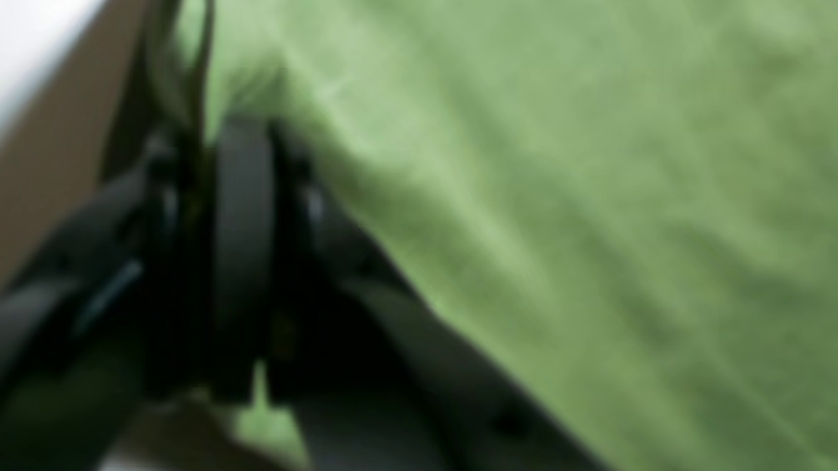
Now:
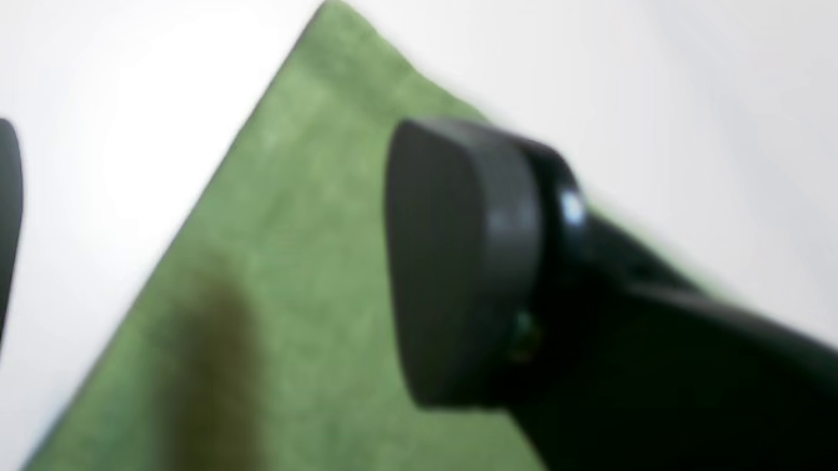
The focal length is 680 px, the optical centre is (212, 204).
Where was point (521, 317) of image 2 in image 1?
on the gripper
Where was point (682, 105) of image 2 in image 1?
out of view
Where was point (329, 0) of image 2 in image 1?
out of view
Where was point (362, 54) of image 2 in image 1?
out of view
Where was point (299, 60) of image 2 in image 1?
out of view
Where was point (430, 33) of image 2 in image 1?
out of view
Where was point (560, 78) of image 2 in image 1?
out of view
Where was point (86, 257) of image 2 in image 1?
out of view
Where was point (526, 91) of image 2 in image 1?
out of view
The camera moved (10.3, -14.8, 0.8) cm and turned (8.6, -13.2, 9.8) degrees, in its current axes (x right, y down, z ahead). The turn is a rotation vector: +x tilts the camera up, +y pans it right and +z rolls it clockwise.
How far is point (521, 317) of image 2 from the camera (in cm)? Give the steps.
Same point in image 1: it moves with the camera, so can't triangulate
Estimated depth ≈ 7.8 cm
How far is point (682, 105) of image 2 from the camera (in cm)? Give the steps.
Same point in image 1: out of view, so can't triangulate
Estimated depth ≈ 24.6 cm
